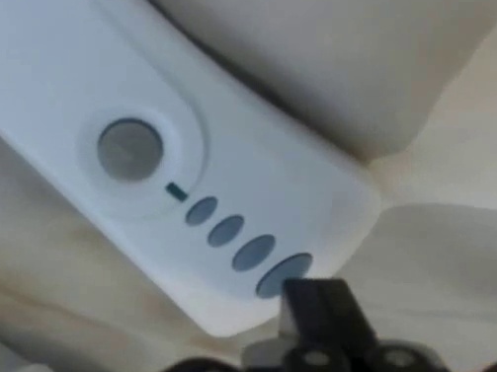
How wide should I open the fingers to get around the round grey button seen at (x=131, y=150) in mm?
15 mm
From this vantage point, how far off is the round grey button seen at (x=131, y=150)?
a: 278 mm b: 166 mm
b
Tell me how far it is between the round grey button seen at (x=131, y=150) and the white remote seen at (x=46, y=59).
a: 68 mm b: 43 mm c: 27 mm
c
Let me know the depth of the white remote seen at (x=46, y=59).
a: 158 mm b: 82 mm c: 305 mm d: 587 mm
a
